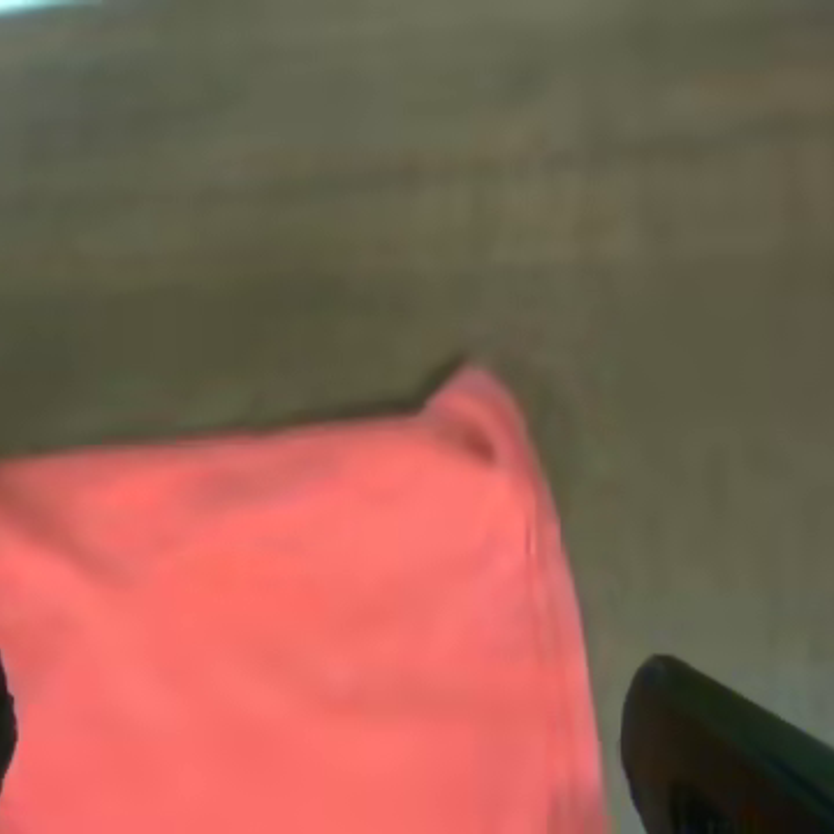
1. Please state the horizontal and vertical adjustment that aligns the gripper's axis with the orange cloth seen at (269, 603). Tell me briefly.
The gripper should go 1.8cm to the left and 9.9cm down.
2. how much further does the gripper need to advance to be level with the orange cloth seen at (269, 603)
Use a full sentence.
The fingertips would come level with the orange cloth after a forward move of 14.1cm.
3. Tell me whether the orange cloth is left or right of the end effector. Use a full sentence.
Relative to my fingers, the orange cloth is on my left.
